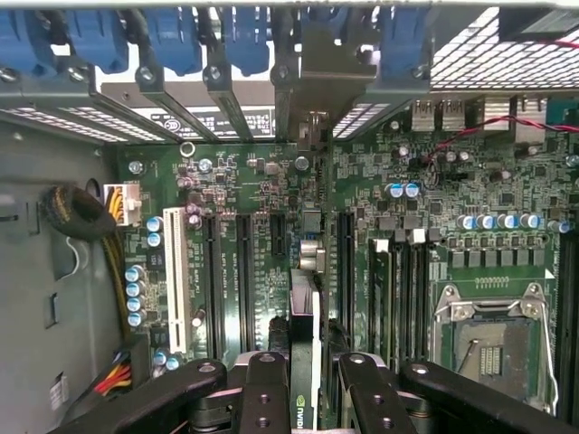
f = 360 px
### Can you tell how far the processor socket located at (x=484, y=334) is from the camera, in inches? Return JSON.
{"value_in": 8.9}

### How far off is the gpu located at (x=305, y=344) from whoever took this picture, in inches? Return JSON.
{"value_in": 5.1}

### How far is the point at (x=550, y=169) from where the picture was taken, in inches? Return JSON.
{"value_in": 8.7}

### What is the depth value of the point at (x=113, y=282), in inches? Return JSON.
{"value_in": 8.5}

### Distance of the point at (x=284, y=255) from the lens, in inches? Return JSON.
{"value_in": 8.6}

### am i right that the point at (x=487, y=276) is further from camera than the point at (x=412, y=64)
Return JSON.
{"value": true}

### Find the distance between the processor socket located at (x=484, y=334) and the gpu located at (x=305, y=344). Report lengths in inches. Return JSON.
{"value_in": 6.2}

